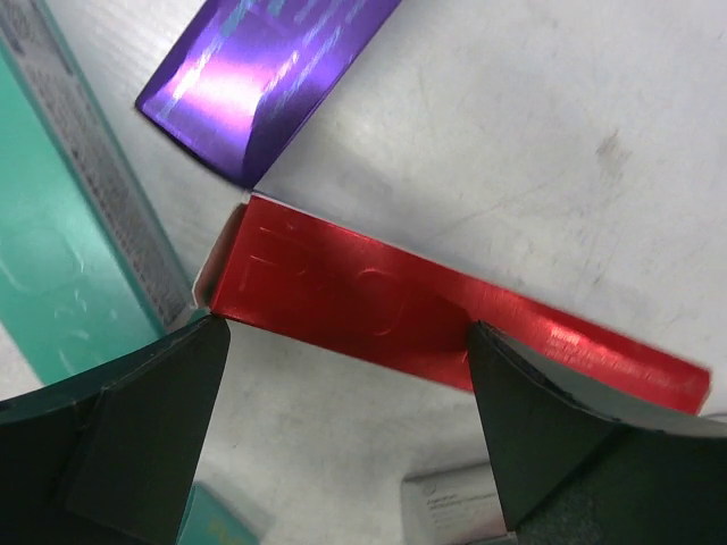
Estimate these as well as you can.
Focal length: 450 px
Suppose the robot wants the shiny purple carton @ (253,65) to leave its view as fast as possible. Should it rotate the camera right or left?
Right.
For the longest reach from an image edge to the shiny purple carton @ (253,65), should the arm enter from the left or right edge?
Right.
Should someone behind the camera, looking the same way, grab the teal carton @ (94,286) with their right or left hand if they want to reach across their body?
Right.
